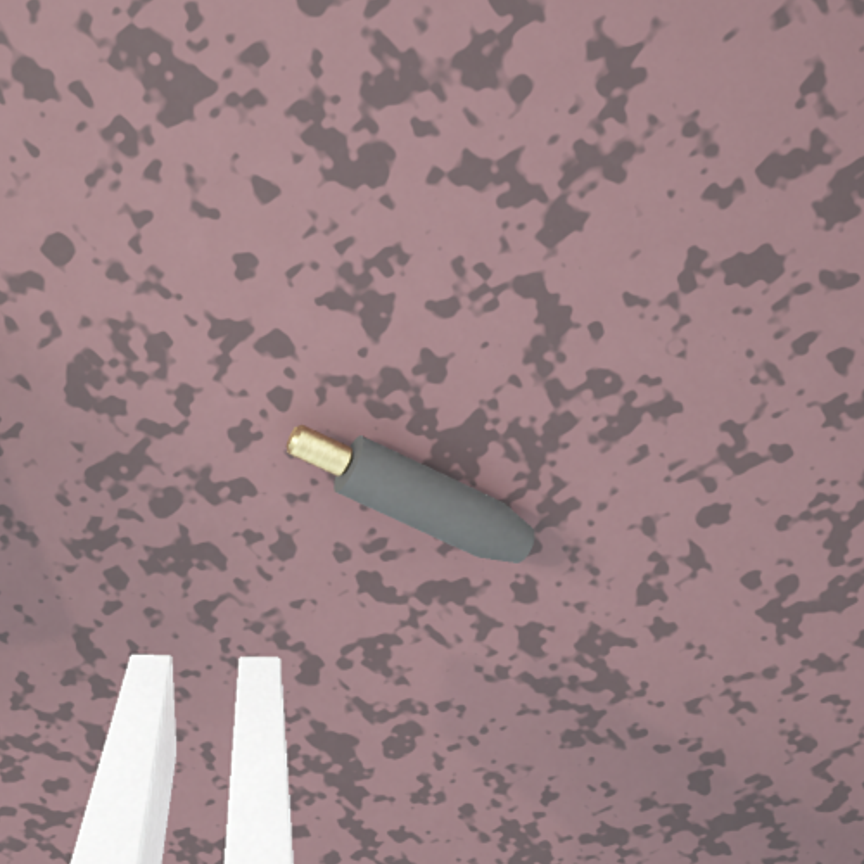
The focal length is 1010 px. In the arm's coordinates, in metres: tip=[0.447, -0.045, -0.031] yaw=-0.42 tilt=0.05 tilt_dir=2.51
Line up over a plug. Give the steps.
Plug: at (417, 495)
Where the gripper would land: (241, 511)
Offset right in the image ≈ 0.030 m
Offset up in the image ≈ 0.011 m
Image right, in the arm's axes = (cos(yaw), sin(yaw)) = (cos(-0.42), sin(-0.42)) = (0.913, -0.408)
Image up, in the arm's axes = (-sin(yaw), cos(yaw)) = (0.408, 0.913)
Move = offset right · image right + offset up · image up = 0.030 · (0.913, -0.408) + 0.011 · (0.408, 0.913) = (0.032, -0.002) m
Target = tip + move = (0.447, -0.045) + (0.032, -0.002) = (0.479, -0.047) m
Distance to move = √(0.032² + (-0.002)²) = 0.032 m
Lined up already (within 0.02 m)? 0.032 ≥ 0.02, so no
